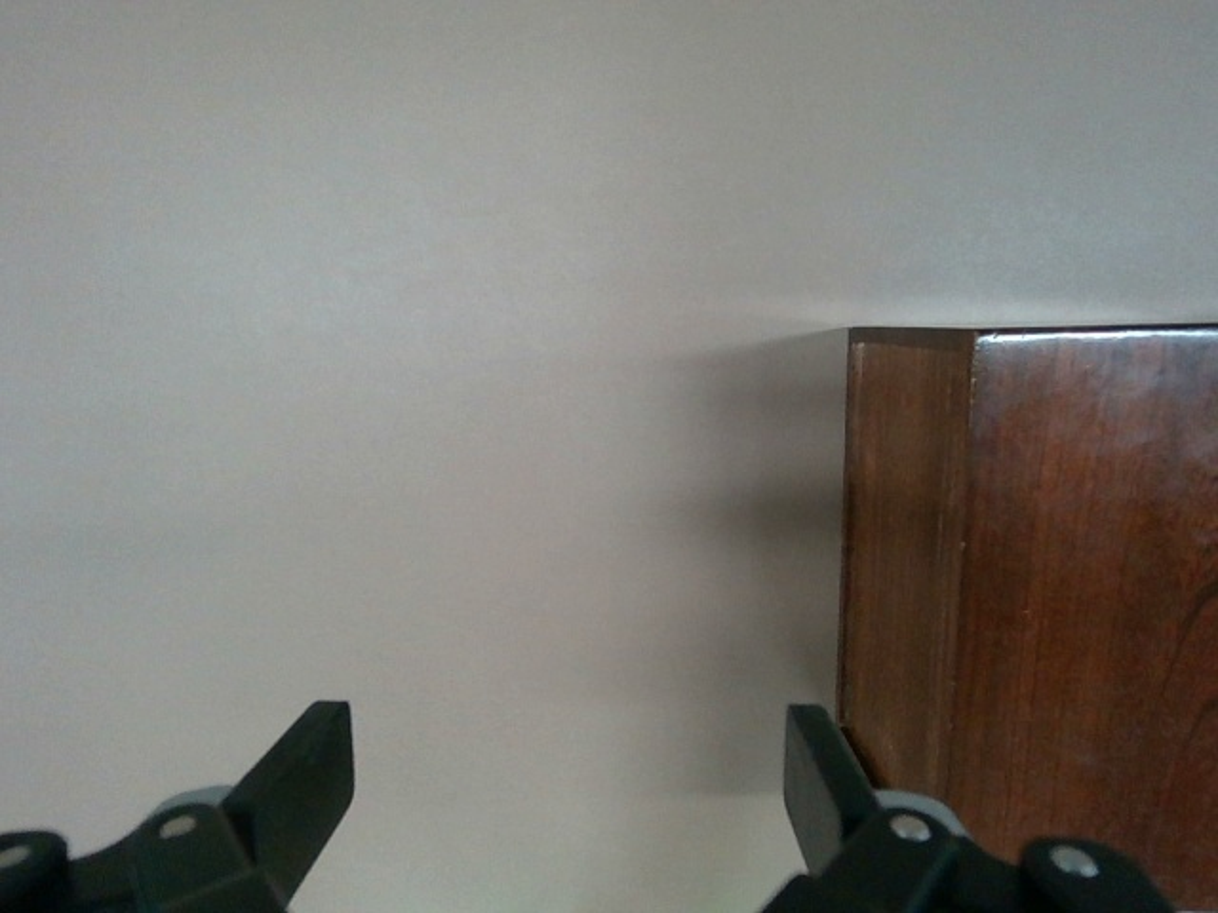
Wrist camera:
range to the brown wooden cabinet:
0.399 m.
